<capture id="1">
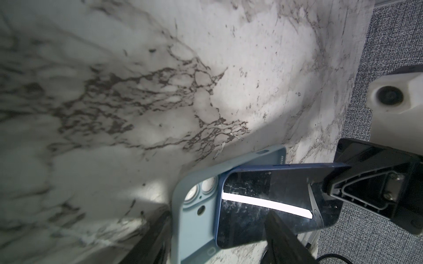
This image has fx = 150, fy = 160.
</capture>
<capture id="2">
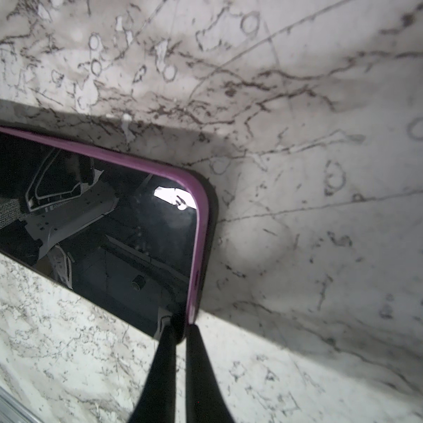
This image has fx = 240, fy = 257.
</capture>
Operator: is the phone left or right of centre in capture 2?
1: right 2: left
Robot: 2
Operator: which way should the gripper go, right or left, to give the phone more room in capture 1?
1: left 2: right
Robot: 1
